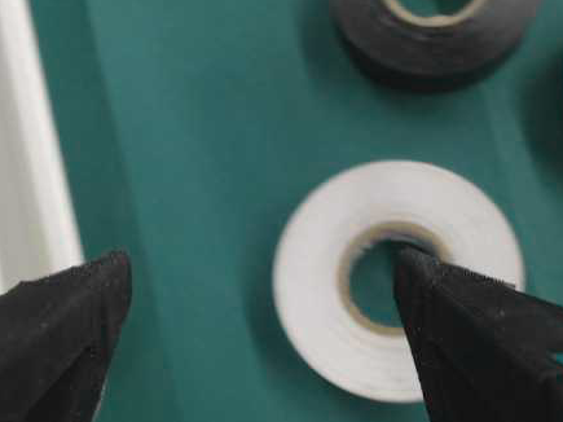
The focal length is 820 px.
Input: Where in the image can you see the white tape? Don't guess: give "N/A" if it isn't shown.
Output: column 309, row 285
Input: If I'm looking through this camera, how far away is the point at column 26, row 333 in centimeters? A rough figure will do. Say it as you would aloud.
Output: eleven centimetres
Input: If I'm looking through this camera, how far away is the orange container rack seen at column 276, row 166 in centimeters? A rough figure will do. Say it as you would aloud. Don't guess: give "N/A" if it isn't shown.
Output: N/A
